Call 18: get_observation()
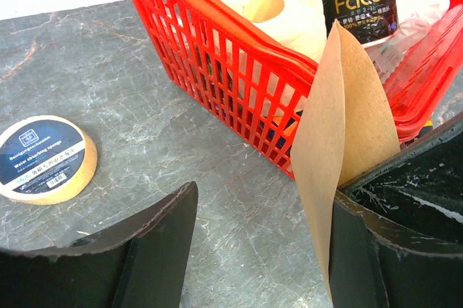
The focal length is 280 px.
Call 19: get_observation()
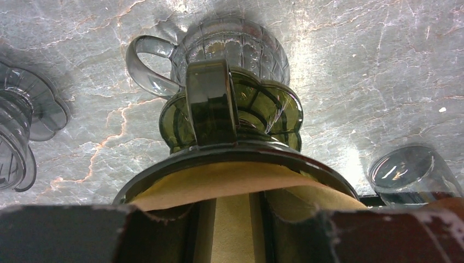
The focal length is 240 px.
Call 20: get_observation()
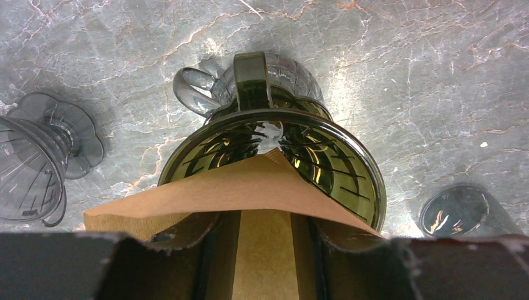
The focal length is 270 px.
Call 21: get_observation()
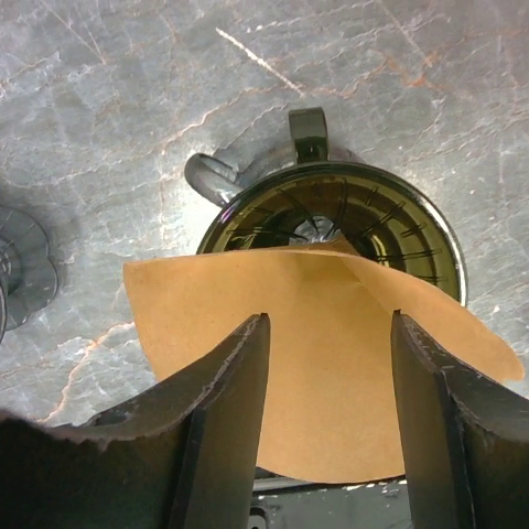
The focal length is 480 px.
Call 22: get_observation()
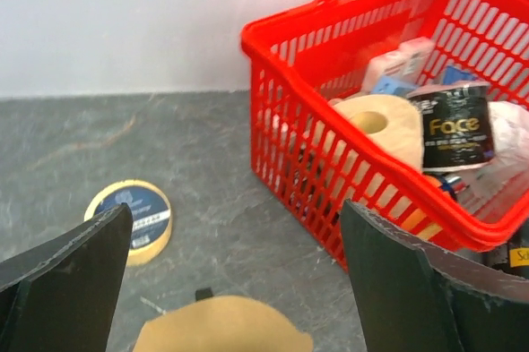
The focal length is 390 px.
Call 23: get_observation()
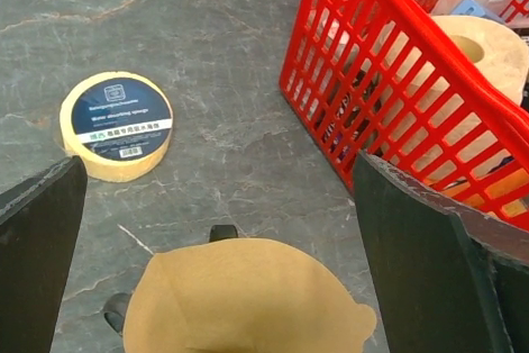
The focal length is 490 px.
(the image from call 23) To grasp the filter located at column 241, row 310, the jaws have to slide right.
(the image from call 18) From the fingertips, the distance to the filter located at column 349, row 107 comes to 62 mm.
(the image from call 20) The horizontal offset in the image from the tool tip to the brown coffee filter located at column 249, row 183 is 6 mm to the left.
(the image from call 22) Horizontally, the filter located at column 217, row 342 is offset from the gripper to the left.
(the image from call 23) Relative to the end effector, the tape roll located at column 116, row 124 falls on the left.
